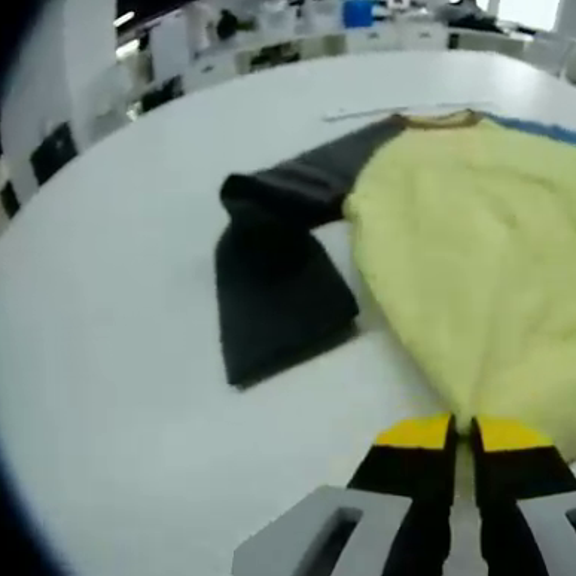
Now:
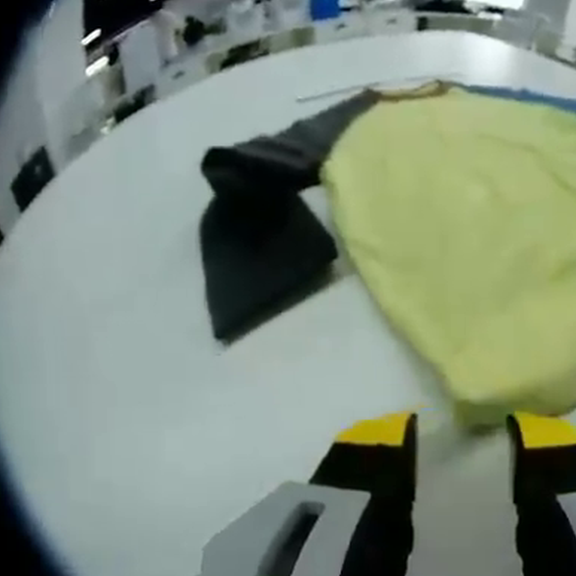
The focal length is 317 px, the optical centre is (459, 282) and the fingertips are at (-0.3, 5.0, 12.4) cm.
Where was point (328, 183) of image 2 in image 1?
[351, 217]
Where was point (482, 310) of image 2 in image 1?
[500, 356]
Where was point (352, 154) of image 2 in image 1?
[376, 186]
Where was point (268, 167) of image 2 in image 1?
[289, 198]
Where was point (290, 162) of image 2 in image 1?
[312, 194]
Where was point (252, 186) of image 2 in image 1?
[271, 219]
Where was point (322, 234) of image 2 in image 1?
[342, 287]
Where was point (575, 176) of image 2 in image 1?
out of view
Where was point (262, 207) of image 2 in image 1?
[281, 241]
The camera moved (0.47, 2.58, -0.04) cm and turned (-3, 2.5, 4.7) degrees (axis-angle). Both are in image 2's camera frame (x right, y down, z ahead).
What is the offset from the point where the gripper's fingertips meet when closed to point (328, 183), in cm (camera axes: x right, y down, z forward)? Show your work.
Same point in image 1: (351, 217)
Lens distortion: too large to triangulate
Depth: about 22.4 cm
Right of the camera: about -10.3 cm
Down from the camera: about -7.7 cm
From the fingertips = (right, down, depth) - fingertips = (-10.3, -7.7, 22.4) - (-0.3, 5.0, 12.4) = (-10.0, -12.7, 10.0) cm
Between the fingers? no
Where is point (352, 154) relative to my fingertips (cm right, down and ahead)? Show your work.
Same point in image 1: (376, 186)
Lens distortion: too large to triangulate
Depth: about 25.4 cm
Right of the camera: about -9.6 cm
Down from the camera: about -11.4 cm
From the fingertips = (right, down, depth) - fingertips = (-9.6, -11.4, 25.4) - (-0.3, 5.0, 12.4) = (-9.3, -16.4, 13.0) cm
Between the fingers? no
